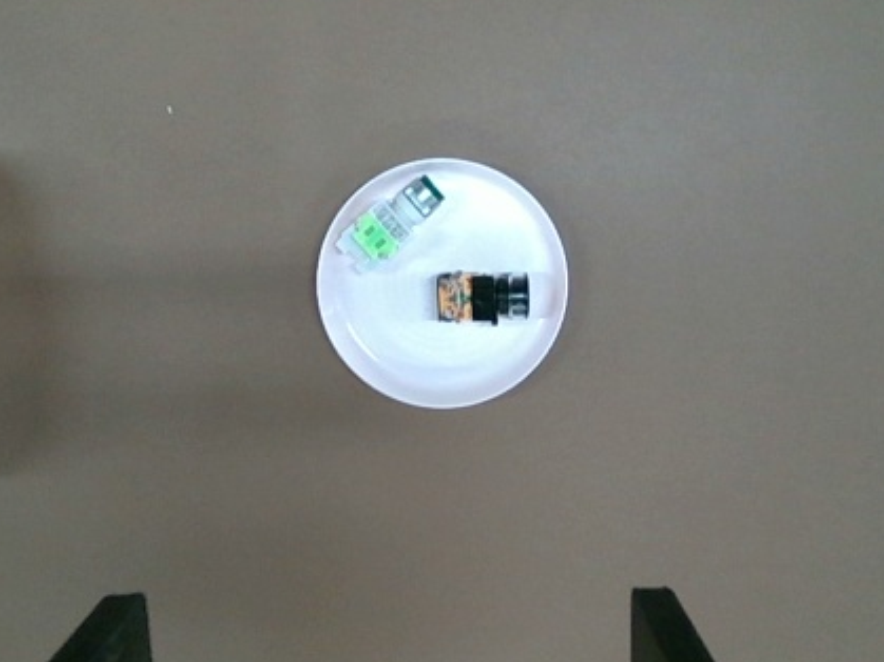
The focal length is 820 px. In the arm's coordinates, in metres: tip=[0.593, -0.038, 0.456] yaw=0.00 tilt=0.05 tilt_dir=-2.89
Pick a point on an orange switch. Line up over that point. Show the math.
Orange switch: pixel (482, 300)
Going straight down, the gripper lands at: (454, 313)
Gap right in the picture ≈ 0.020 m
Gap up in the picture ≈ 0.010 m
Picture right, in the arm's axes = (cos(yaw), sin(yaw)) = (cos(0.00), sin(0.00)) = (1.000, 0.000)
Picture up, in the arm's axes = (-sin(yaw), cos(yaw)) = (0.000, 1.000)
Move = gap right · picture right + gap up · picture up = 0.020 · (1.000, 0.000) + 0.010 · (0.000, 1.000) = (0.020, 0.010) m
Goal = tip + move = (0.593, -0.038) + (0.020, 0.010) = (0.613, -0.028) m
Distance to move = √(0.020² + 0.010²) = 0.022 m
Lined up to begin with (within 0.02 m)? 0.022 ≥ 0.02, so no
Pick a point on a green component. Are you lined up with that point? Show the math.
Green component: pixel (378, 241)
Going straight down, the gripper lands at: (454, 313)
Gap right in the picture ≈ -0.053 m
Gap up in the picture ≈ 0.053 m
Picture right, in the arm's axes = (cos(yaw), sin(yaw)) = (cos(0.00), sin(0.00)) = (1.000, 0.000)
Picture up, in the arm's axes = (-sin(yaw), cos(yaw)) = (0.000, 1.000)
Move = gap right · picture right + gap up · picture up = -0.053 · (1.000, 0.000) + 0.053 · (0.000, 1.000) = (-0.053, 0.053) m
Goal = tip + move = (0.593, -0.038) + (-0.053, 0.053) = (0.540, 0.015) m
Distance to move = √((-0.053)² + 0.053²) = 0.075 m
Lined up (within 0.02 m)? 0.075 ≥ 0.02, so no
